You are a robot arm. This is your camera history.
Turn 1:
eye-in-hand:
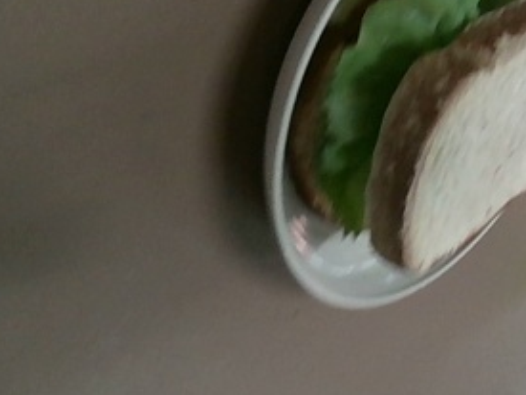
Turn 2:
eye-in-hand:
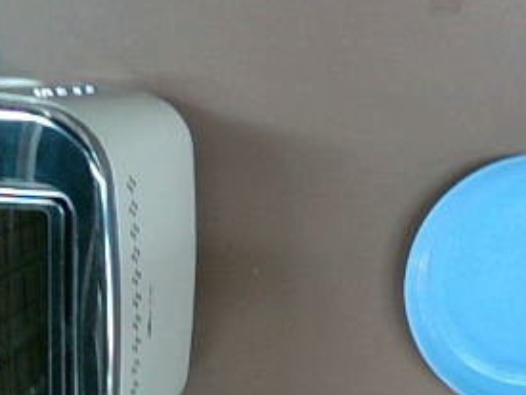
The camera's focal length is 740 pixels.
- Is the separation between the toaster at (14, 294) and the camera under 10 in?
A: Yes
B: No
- B: No
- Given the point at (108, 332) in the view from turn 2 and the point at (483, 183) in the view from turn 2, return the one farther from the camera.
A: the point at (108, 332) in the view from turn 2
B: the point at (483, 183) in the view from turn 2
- B: the point at (483, 183) in the view from turn 2
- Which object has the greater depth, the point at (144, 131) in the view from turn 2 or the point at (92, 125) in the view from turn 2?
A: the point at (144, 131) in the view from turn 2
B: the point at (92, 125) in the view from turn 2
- A: the point at (144, 131) in the view from turn 2
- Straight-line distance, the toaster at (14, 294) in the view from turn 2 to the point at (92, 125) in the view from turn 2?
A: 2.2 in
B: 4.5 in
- B: 4.5 in
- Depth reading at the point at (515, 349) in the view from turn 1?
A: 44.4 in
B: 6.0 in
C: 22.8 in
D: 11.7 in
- C: 22.8 in
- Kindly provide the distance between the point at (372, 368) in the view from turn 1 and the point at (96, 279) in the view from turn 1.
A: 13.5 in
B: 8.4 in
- B: 8.4 in
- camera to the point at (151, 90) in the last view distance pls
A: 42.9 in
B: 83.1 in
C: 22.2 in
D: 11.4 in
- C: 22.2 in
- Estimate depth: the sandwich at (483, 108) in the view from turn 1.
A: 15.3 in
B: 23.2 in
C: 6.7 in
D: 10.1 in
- D: 10.1 in
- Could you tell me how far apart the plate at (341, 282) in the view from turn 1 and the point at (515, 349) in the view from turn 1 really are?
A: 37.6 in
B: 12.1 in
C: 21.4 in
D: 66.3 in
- B: 12.1 in
